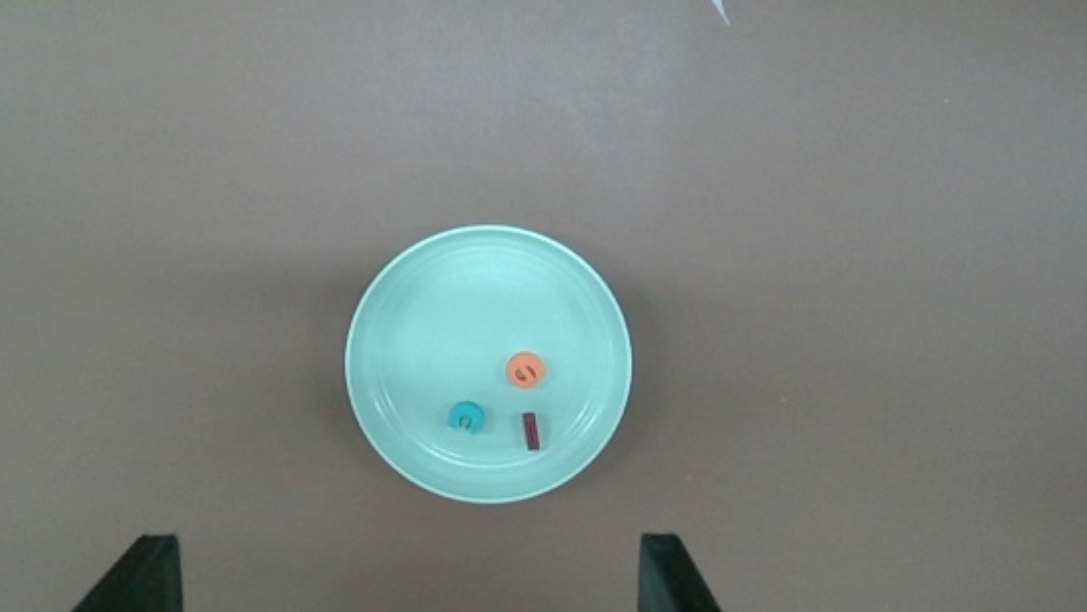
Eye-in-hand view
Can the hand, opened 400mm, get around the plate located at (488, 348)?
Yes
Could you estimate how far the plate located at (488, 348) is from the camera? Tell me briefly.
From the lens, the plate located at (488, 348) is about 55.2cm away.
